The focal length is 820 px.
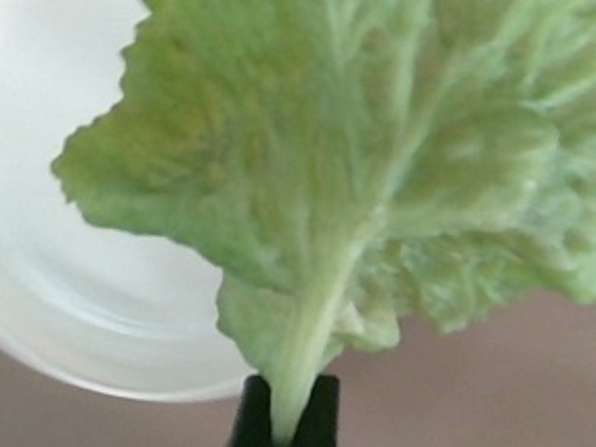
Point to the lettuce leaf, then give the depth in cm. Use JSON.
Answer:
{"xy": [408, 108], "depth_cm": 13.2}

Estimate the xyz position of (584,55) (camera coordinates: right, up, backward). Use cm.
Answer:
(5.0, 2.9, -13.7)

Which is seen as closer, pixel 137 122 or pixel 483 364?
pixel 137 122

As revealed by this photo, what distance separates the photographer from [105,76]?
327mm

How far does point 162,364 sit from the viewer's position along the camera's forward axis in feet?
1.15

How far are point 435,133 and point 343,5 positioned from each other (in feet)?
0.09

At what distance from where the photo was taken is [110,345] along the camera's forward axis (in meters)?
0.35

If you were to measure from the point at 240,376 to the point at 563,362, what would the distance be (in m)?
0.14

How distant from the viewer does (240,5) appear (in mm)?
131

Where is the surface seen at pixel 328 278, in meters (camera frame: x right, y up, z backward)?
(0.005, -0.009, -0.139)

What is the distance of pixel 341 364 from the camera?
360 mm

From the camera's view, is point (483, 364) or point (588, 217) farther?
point (483, 364)

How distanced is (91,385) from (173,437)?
2.07 inches

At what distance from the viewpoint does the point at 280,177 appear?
136 mm

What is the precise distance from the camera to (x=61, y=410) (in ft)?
1.25

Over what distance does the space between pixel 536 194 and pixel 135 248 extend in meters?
0.24

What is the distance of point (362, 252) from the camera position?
14.1cm
